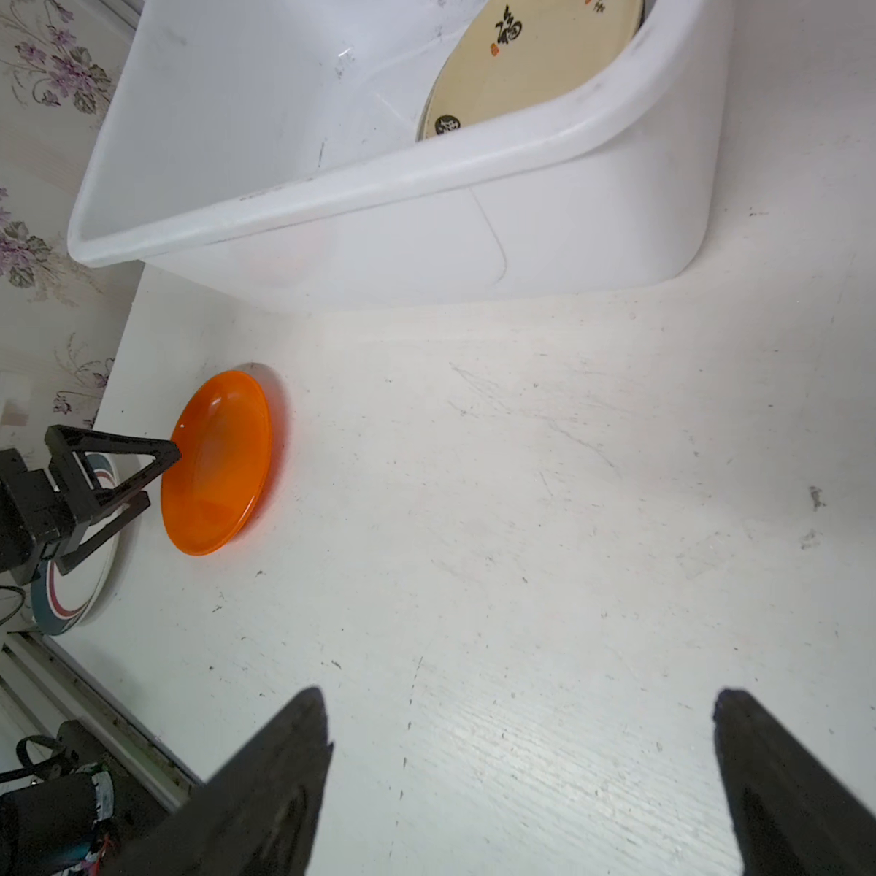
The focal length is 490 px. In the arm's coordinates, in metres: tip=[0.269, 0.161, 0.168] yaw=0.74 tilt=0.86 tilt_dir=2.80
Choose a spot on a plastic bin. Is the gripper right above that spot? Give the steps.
Plastic bin: pixel (384, 181)
Spot straight below the gripper: (681, 638)
Error right in the image ≈ -0.064 m
Error up in the image ≈ 0.154 m
Image right, in the arm's axes = (cos(yaw), sin(yaw)) = (cos(0.74), sin(0.74)) = (0.738, 0.674)
Image up, in the arm's axes = (-sin(yaw), cos(yaw)) = (-0.674, 0.738)
Move = error right × image right + error up × image up = -0.064 × (0.738, 0.674) + 0.154 × (-0.674, 0.738) = (-0.151, 0.071) m
Goal = tip + move = (0.269, 0.161) + (-0.151, 0.071) = (0.118, 0.232) m
Distance to move = √((-0.151)² + 0.071²) = 0.167 m
Lined up (within 0.02 m)? 0.167 ≥ 0.02, so no
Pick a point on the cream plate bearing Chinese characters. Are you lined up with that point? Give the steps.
Cream plate bearing Chinese characters: pixel (528, 60)
Spot straight below the gripper: (681, 638)
Error right in the image ≈ -0.056 m
Error up in the image ≈ 0.314 m
Image right, in the arm's axes = (cos(yaw), sin(yaw)) = (cos(0.74), sin(0.74)) = (0.738, 0.674)
Image up, in the arm's axes = (-sin(yaw), cos(yaw)) = (-0.674, 0.738)
Move = error right × image right + error up × image up = -0.056 × (0.738, 0.674) + 0.314 × (-0.674, 0.738) = (-0.253, 0.194) m
Goal = tip + move = (0.269, 0.161) + (-0.253, 0.194) = (0.016, 0.355) m
Distance to move = √((-0.253)² + 0.194²) = 0.319 m
Lined up (within 0.02 m)? 0.319 ≥ 0.02, so no
